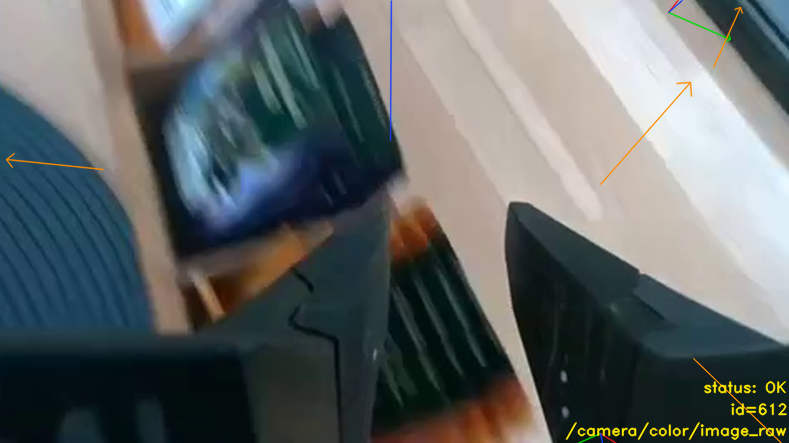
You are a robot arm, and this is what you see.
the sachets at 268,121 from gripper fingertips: 8.4 cm.
